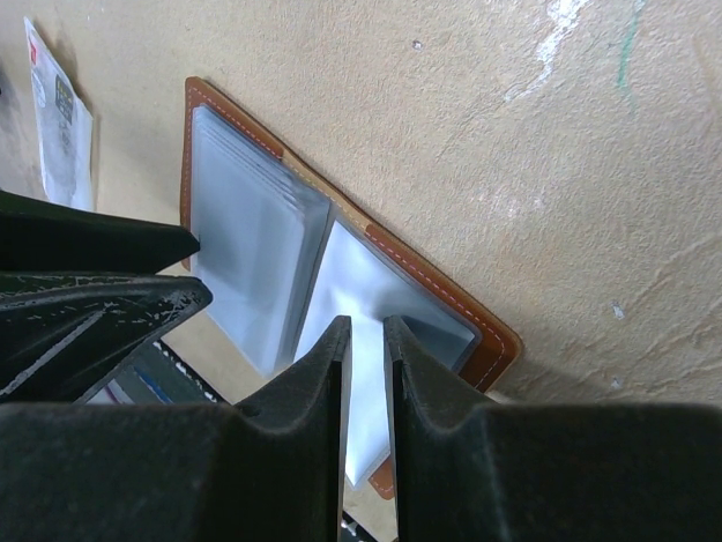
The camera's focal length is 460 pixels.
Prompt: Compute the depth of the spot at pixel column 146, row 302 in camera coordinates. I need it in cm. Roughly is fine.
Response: It's roughly 16 centimetres from the lens.

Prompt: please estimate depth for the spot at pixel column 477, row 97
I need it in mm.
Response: Depth: 106 millimetres.

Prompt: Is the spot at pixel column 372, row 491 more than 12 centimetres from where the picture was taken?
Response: yep

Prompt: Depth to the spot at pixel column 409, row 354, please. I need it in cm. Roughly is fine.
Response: Roughly 11 centimetres from the viewpoint.

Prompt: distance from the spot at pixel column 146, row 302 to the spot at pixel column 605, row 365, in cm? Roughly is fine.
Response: Looks like 15 centimetres.

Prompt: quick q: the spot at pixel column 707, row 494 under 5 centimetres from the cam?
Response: yep

